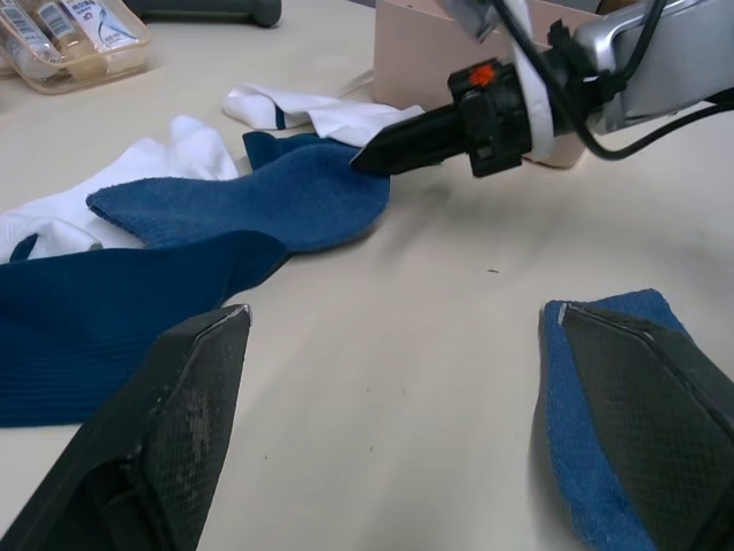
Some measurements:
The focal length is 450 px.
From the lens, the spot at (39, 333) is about 20.3 cm away.
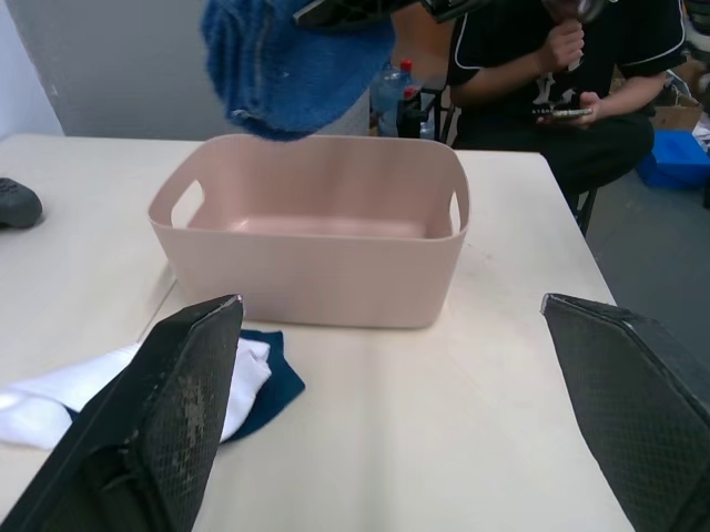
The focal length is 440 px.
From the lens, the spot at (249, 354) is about 29.6 cm away.
